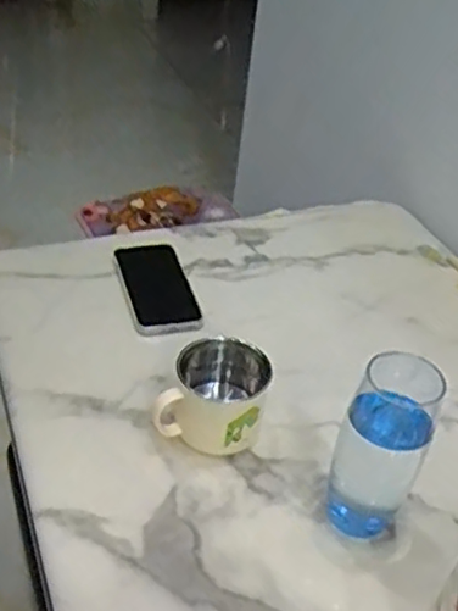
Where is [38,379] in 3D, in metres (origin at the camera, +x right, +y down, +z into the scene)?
(-0.187, 0.073, 0.704)

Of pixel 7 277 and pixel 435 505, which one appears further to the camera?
pixel 7 277

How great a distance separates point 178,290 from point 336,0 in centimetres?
82.9

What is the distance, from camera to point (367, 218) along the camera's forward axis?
1.02m

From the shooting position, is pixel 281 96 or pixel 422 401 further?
pixel 281 96

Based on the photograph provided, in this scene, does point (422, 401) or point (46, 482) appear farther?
point (46, 482)

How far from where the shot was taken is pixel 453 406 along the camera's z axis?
2.409ft

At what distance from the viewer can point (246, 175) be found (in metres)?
1.59

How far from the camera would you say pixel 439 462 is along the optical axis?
0.68m

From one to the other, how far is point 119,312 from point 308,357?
0.685 feet

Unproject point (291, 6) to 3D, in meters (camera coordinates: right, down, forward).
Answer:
(0.115, -0.555, 1.423)

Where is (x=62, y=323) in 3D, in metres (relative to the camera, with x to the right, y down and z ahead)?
(-0.178, 0.020, 0.771)

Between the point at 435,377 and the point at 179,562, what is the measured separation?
23.9 centimetres

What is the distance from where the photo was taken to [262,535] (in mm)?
582

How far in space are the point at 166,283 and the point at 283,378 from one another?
18.7 cm

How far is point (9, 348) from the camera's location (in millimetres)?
738

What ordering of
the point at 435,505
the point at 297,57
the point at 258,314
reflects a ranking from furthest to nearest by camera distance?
the point at 297,57, the point at 258,314, the point at 435,505

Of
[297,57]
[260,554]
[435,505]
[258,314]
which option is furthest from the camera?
[297,57]

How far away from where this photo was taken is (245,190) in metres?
1.59

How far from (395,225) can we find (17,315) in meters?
0.52

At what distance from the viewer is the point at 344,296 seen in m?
0.86

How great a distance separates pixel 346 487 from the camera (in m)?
0.58

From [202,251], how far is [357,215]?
245 millimetres
